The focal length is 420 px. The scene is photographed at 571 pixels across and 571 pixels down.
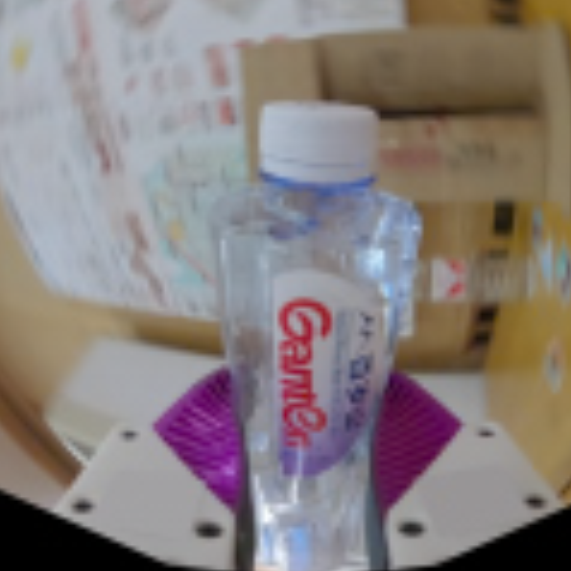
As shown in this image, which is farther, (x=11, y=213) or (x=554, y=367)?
(x=11, y=213)

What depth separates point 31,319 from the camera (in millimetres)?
1469

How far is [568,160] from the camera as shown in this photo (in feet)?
1.175

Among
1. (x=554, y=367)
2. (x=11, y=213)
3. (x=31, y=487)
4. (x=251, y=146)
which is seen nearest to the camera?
(x=554, y=367)

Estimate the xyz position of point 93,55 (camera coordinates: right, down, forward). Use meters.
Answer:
(-0.413, -0.458, 0.714)

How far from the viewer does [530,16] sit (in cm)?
41.4

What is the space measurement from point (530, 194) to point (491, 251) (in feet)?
0.939

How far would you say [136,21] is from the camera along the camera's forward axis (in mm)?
646

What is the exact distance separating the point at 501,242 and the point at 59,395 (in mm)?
1156

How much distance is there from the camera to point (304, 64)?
0.473 metres

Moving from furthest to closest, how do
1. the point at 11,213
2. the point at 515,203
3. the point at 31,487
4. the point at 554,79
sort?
the point at 31,487
the point at 11,213
the point at 515,203
the point at 554,79

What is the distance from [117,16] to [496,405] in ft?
3.495

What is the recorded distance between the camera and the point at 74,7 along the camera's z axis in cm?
65.2

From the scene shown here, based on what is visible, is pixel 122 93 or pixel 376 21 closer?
pixel 376 21

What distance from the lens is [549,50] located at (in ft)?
1.147

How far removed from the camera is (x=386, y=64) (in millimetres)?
460

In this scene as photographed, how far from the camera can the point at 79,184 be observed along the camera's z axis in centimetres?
95.1

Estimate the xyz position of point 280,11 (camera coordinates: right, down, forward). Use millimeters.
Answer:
(-12, -439, 578)

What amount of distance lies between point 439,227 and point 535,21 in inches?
17.39

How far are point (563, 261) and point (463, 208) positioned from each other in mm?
345

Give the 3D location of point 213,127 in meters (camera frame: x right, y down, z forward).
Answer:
(-0.140, -0.297, 0.753)

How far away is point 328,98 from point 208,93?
0.307m

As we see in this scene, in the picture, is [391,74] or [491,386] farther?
[491,386]
